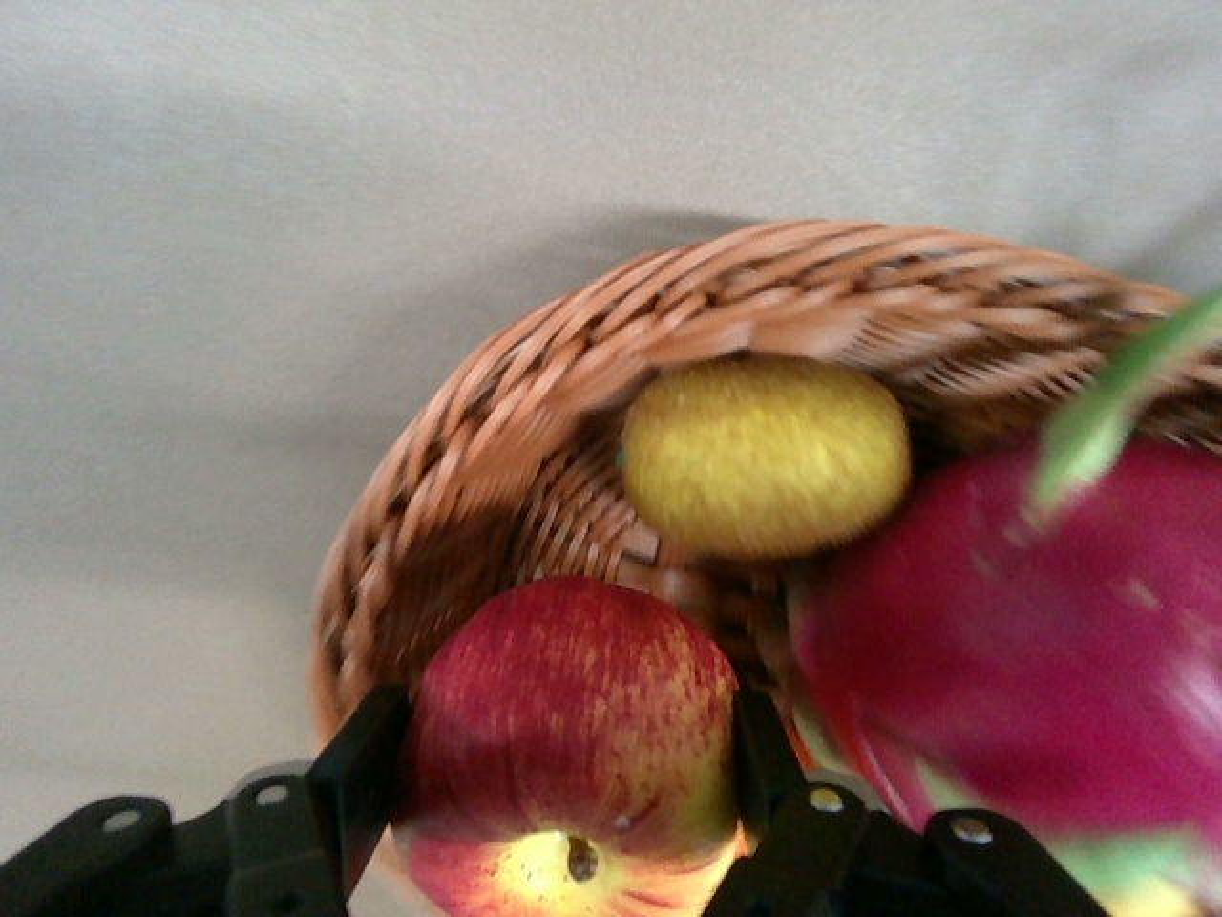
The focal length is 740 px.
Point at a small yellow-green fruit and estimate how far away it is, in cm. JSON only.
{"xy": [764, 457], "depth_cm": 15.5}
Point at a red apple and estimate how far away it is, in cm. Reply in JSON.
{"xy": [575, 726], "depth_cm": 13.1}
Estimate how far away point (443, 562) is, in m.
0.187
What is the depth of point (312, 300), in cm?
20.8
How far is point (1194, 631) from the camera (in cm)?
12.6
